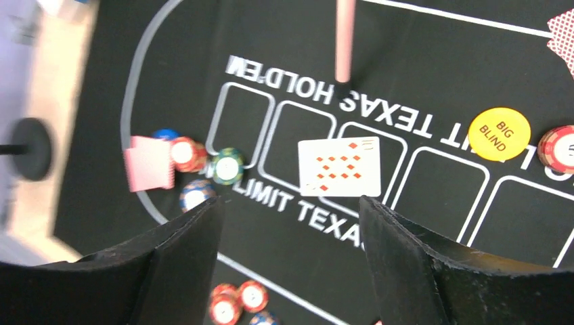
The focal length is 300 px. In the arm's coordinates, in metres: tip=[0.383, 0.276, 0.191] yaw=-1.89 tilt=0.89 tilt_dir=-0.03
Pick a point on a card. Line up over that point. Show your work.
Card: pixel (340, 162)
Where the gripper would land: (346, 195)
Offset right in the image ≈ -0.006 m
Offset up in the image ≈ 0.037 m
Image right, in the arm's axes = (cos(yaw), sin(yaw)) = (cos(-1.89), sin(-1.89)) = (-0.314, -0.949)
Image up, in the arm's axes = (-sin(yaw), cos(yaw)) = (0.949, -0.314)
Move = offset right * image right + offset up * image up = -0.006 * (-0.314, -0.949) + 0.037 * (0.949, -0.314) = (0.037, -0.006) m
Goal = tip + move = (0.383, 0.276) + (0.037, -0.006) = (0.420, 0.270) m
Distance to move = sqrt(0.037^2 + (-0.006)^2) = 0.037 m
Lined up before the move (within 0.02 m)? 0.037 >= 0.02, so no
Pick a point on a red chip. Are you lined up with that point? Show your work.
Red chip: pixel (254, 298)
Where the gripper would land: (346, 195)
Offset right in the image ≈ -0.118 m
Offset up in the image ≈ -0.132 m
Image right, in the arm's axes = (cos(yaw), sin(yaw)) = (cos(-1.89), sin(-1.89)) = (-0.314, -0.949)
Image up, in the arm's axes = (-sin(yaw), cos(yaw)) = (0.949, -0.314)
Move = offset right * image right + offset up * image up = -0.118 * (-0.314, -0.949) + (-0.132) * (0.949, -0.314) = (-0.088, 0.153) m
Goal = tip + move = (0.383, 0.276) + (-0.088, 0.153) = (0.295, 0.429) m
Distance to move = sqrt((-0.088)^2 + 0.153^2) = 0.177 m
Lined up (within 0.02 m)? 0.177 >= 0.02, so no
